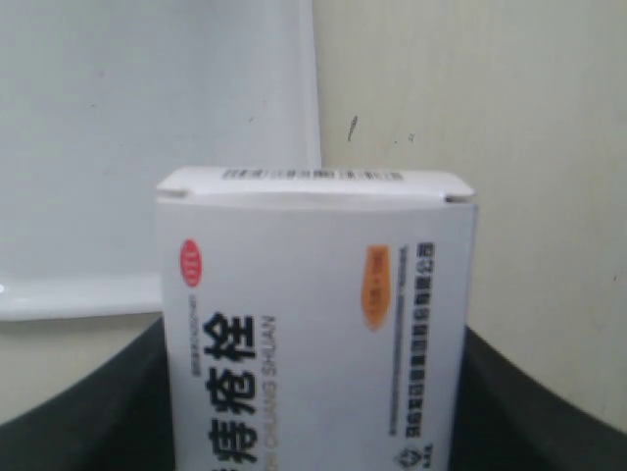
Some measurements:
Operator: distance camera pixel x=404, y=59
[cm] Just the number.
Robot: 25.5
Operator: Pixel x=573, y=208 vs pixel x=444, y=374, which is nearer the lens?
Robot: pixel x=444, y=374
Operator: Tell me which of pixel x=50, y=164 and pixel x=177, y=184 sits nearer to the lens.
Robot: pixel x=177, y=184
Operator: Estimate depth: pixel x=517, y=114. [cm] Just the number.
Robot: 25.8
